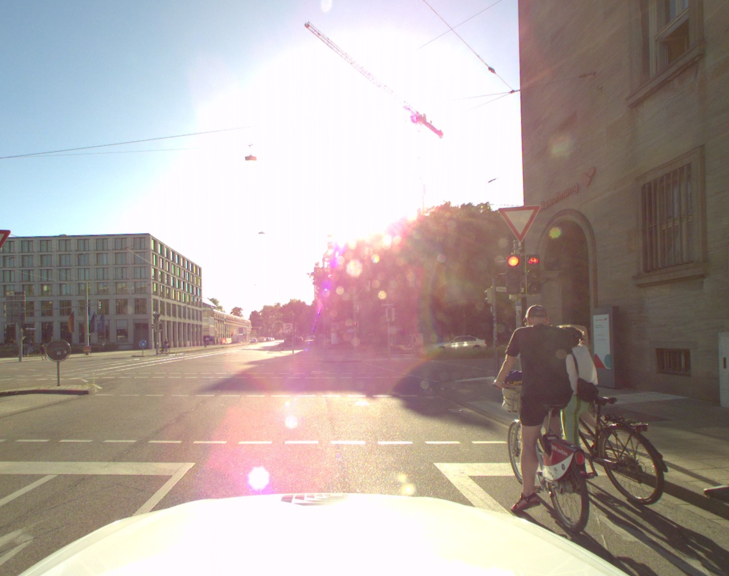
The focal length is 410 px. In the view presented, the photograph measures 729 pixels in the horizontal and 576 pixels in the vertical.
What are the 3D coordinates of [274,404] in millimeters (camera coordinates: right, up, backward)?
(-2228, -2751, -9536)

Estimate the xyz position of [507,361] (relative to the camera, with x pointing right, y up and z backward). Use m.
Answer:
(1.36, -0.72, -4.25)

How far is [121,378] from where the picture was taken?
1500 cm

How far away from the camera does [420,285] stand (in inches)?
1680

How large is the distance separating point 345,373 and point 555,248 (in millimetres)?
8974

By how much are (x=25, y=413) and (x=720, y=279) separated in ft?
45.0

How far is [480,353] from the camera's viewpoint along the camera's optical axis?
997 inches

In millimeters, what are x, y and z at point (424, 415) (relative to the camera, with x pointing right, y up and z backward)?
(1179, -2612, -8611)

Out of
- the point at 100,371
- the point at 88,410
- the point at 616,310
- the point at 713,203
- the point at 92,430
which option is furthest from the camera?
the point at 100,371

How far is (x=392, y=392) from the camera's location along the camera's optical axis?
11.9 metres

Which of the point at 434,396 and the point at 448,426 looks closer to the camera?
the point at 448,426

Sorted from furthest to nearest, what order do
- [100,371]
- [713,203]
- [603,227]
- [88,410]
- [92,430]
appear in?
[100,371]
[603,227]
[713,203]
[88,410]
[92,430]

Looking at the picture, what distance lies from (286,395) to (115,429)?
199 inches

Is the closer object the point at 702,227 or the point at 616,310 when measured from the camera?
the point at 702,227

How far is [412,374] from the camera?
17104 mm

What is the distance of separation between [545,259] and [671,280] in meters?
5.10

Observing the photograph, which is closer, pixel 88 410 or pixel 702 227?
pixel 88 410

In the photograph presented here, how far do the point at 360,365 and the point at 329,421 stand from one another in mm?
13954

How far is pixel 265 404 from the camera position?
30.9 ft

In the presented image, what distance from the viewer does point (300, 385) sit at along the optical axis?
1348 centimetres

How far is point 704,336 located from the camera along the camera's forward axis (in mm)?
8816

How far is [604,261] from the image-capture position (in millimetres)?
11637

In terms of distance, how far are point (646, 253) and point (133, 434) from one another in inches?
440
